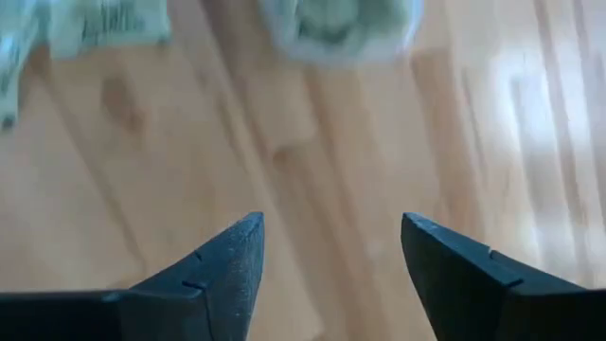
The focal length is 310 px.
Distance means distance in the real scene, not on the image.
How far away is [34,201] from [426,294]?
20.6cm

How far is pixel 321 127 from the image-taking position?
0.706 feet

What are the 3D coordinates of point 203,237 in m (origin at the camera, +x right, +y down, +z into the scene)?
(-0.068, 0.043, 0.200)

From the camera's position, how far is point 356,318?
0.240 m

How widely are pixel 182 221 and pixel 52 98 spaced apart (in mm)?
99

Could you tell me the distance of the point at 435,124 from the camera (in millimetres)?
242

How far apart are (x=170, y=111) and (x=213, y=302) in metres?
0.153

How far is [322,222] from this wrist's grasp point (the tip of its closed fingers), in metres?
0.115

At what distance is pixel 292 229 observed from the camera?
0.217m

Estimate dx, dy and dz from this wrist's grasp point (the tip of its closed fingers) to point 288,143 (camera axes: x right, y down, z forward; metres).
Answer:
(-0.023, -0.038, 0.101)

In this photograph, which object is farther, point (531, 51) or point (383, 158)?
point (531, 51)

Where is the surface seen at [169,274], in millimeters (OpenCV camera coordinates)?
(-29, 22, 64)

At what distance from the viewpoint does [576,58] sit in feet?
0.914

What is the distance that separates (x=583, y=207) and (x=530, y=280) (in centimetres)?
33.6

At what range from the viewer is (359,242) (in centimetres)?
23.4

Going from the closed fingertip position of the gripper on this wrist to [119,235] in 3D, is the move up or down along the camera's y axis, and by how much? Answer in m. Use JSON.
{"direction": "down", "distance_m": 0.020}

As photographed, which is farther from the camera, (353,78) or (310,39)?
(353,78)

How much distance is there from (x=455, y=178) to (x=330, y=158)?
0.370 feet

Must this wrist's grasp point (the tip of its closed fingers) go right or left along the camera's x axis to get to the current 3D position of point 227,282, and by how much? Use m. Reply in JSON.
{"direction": "left", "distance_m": 0.029}

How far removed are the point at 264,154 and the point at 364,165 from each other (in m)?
0.074

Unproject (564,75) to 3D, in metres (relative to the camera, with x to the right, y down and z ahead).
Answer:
(0.236, -0.088, 0.277)

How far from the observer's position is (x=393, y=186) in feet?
0.778

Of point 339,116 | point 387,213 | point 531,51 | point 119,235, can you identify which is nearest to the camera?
point 119,235

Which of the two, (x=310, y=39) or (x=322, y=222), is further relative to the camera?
(x=322, y=222)

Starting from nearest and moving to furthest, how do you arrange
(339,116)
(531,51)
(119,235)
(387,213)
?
(119,235)
(339,116)
(387,213)
(531,51)

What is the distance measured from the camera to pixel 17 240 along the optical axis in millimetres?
170

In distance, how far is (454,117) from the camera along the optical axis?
0.247 m
